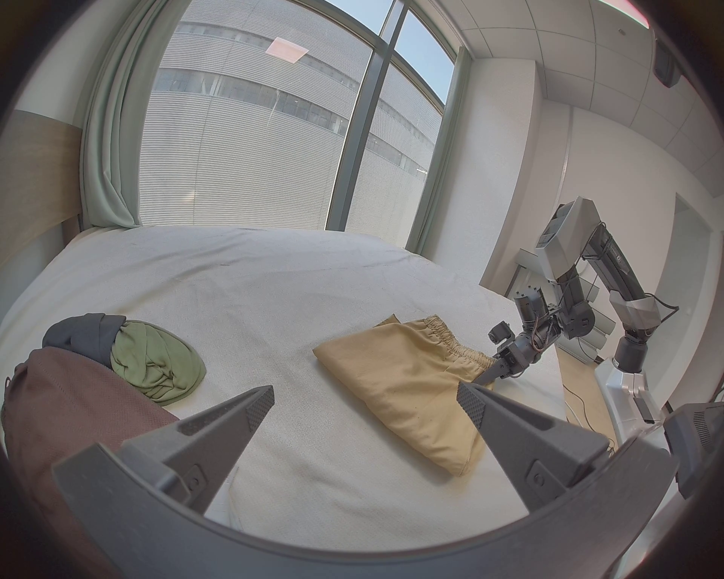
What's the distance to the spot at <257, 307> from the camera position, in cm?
Approximately 35.5 cm.

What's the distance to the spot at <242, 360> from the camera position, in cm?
Approximately 24.1 cm.

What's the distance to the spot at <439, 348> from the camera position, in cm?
Approximately 32.8 cm.

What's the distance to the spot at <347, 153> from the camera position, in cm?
Approximately 128.3 cm.

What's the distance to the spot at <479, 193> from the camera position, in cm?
Approximately 165.9 cm.

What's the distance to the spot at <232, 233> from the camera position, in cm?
Approximately 76.6 cm.

